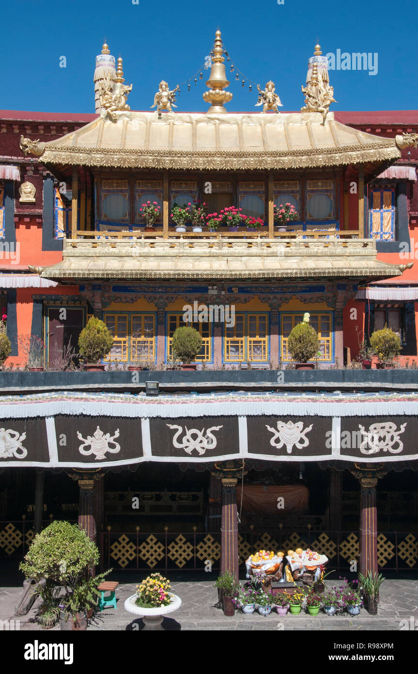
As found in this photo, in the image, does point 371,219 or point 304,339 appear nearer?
point 304,339

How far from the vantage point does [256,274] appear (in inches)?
806

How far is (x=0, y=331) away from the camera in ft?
73.7

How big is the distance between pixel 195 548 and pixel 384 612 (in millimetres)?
5417

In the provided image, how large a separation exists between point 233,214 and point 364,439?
1050cm

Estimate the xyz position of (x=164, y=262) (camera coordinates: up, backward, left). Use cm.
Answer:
(254, -2102, 149)

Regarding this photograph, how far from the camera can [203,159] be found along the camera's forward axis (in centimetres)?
2153

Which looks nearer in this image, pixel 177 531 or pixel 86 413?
pixel 86 413

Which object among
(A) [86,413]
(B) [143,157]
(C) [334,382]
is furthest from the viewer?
(B) [143,157]

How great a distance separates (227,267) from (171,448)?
813 centimetres

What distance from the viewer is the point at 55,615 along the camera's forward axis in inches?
539

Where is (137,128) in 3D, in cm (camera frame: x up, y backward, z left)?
(780, -2325, 267)

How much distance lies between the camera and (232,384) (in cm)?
1648

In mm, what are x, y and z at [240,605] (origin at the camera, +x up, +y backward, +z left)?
(-6308, -14586, -741)

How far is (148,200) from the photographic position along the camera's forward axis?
74.4 feet

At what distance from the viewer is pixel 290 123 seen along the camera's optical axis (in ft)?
77.6

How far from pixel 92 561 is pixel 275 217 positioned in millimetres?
13647

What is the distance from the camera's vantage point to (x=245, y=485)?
19375mm

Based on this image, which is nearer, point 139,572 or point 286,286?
point 139,572

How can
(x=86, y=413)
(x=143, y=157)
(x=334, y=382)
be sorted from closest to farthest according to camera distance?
(x=86, y=413)
(x=334, y=382)
(x=143, y=157)

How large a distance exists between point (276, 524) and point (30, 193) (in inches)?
623

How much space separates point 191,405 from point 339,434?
3.56m

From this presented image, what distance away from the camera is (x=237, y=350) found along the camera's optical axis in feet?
70.3
